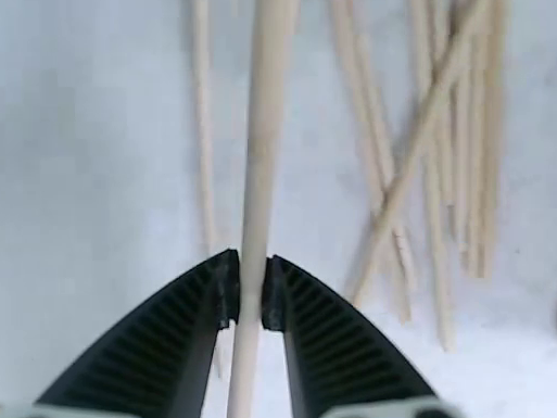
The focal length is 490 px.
Input: Distance, the spot at pixel [434, 357] to the spot at pixel [337, 400], in centimetres? Round it.
Output: 14
Input: Farther one, the spot at pixel [321, 65] or the spot at pixel [7, 390]?
Output: spot at pixel [7, 390]
Input: Find the distance between the spot at pixel [337, 400] and the camera. Use centimetres. Round it.
Output: 9
Input: Determine whether the spot at pixel [413, 117] is positioned farther from the camera than the spot at pixel [473, 414].
Output: No
Input: Calculate the distance from the spot at pixel [147, 253] to the spot at pixel [321, 65]. Use centimetres. Round it.
Output: 10
Input: Checking: how far is the spot at pixel [473, 414] from the spot at pixel [413, 117], in centimetres? Round it.
Output: 14
Input: What's the camera's distance to the spot at pixel [434, 357], in centimetres? Round it.
Output: 21
